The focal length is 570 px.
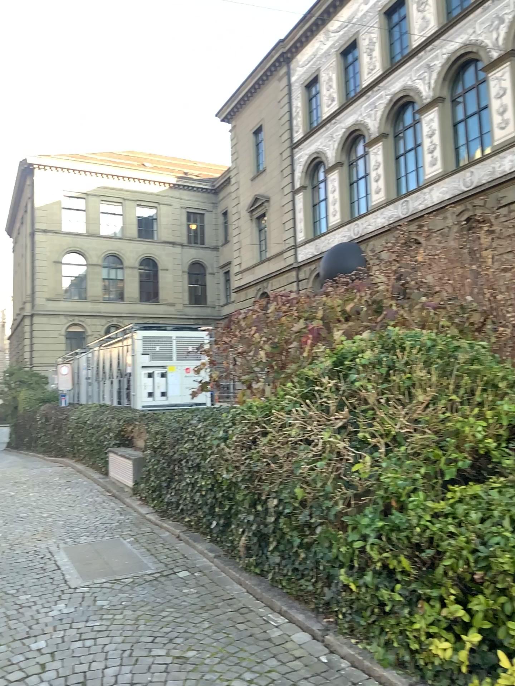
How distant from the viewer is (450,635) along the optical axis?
288cm

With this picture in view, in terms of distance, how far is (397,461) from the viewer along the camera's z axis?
3539 mm

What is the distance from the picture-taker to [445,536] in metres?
3.02

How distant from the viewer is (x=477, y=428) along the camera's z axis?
3357 millimetres

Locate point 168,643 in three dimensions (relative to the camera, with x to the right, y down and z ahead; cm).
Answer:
(-56, 197, 364)

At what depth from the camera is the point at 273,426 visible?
15.5 ft

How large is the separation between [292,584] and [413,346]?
76.8 inches

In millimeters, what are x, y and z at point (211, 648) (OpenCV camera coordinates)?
(-277, 1954, 3557)

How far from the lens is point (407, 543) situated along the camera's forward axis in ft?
10.5

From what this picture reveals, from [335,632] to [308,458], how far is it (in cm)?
115

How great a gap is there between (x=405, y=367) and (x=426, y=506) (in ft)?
3.56

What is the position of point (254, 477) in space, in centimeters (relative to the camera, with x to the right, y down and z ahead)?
(-1, 123, 497)

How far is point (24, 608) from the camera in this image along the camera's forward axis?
14.0 ft

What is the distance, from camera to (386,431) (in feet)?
12.5

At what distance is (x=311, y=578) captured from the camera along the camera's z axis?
13.0 feet
